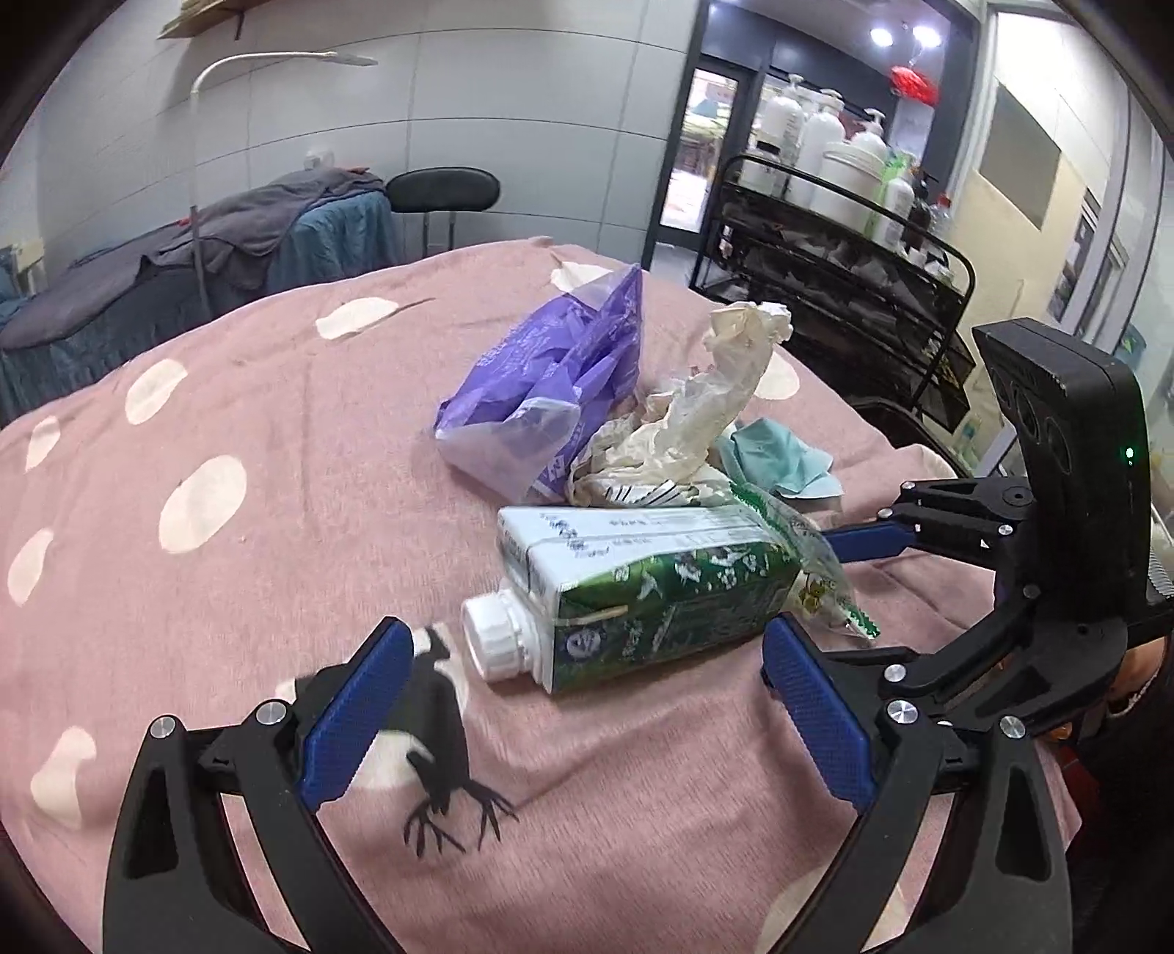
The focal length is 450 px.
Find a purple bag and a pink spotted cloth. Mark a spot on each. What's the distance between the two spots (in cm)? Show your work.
Purple bag: pixel (532, 402), depth ≈ 18.0 cm
Pink spotted cloth: pixel (679, 820), depth ≈ 10.7 cm
Offset across the image ≈ 14.4 cm
Depth offset = 18.0 - 10.7 = 7.3 cm
Total distance = √(offset across the image² + depth offset²) = √(14.4² + 7.3²) = 16.1 cm
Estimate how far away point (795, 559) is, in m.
0.152
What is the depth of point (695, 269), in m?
0.742
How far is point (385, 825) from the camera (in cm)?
9.7
